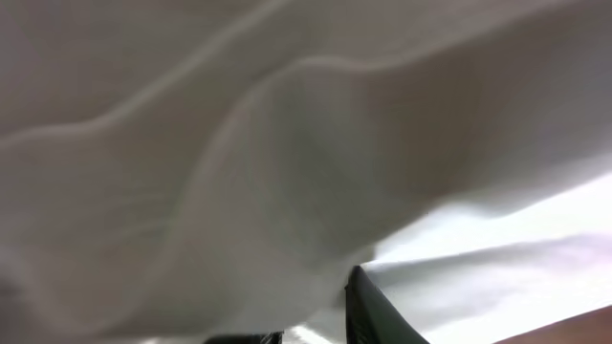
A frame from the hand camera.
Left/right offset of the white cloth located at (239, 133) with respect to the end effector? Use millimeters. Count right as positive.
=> -17
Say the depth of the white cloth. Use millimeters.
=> 79
